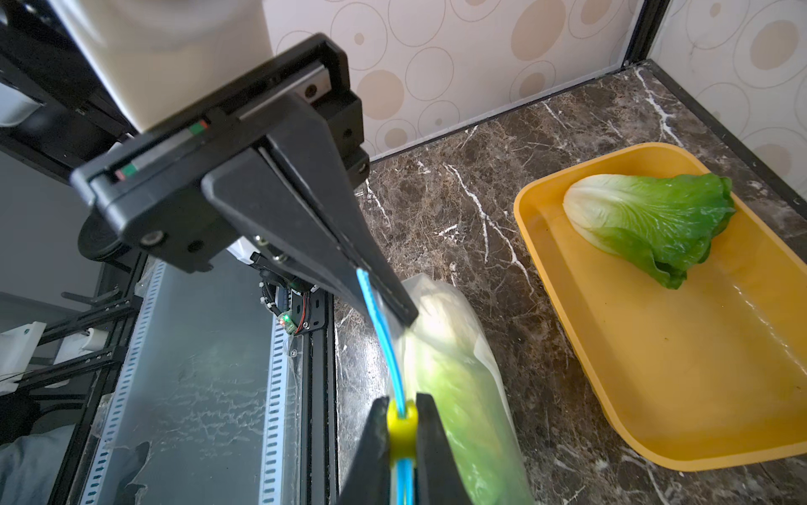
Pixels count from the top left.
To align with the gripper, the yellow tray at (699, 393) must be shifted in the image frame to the left.
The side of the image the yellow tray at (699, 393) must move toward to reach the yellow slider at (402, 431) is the left.
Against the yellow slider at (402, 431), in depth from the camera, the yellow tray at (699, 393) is farther.
